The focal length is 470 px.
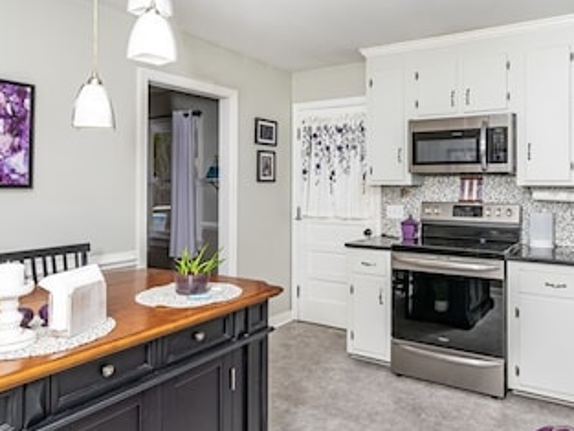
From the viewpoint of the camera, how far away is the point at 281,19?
10.6ft

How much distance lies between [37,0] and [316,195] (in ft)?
8.89

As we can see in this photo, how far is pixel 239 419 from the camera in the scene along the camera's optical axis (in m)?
1.96

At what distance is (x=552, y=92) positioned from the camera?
3.00m

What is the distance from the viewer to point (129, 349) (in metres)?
1.54

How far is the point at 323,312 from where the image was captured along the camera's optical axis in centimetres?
469

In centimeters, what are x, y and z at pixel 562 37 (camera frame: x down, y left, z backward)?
(-122, -189, -293)

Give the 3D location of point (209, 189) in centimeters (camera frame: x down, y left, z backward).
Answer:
(-28, 72, -482)

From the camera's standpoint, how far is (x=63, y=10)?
2952 mm

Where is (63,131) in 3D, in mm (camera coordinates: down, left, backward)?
(-525, 1315, -3009)

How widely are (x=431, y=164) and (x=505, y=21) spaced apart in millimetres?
1154

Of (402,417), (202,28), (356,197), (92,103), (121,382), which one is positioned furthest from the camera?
(356,197)

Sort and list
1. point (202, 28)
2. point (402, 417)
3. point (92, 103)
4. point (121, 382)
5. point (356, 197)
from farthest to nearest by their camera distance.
point (356, 197) > point (202, 28) > point (402, 417) > point (92, 103) > point (121, 382)

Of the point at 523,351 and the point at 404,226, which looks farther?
the point at 404,226

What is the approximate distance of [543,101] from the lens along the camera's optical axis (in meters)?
3.04

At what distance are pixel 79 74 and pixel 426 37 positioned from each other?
2.45 metres

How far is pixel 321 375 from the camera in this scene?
3529 mm

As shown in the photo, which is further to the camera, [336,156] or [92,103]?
[336,156]

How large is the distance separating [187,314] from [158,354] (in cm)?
15

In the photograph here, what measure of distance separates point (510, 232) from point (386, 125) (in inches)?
51.2

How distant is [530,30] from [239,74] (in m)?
2.39

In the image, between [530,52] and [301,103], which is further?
[301,103]

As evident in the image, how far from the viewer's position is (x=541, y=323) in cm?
289
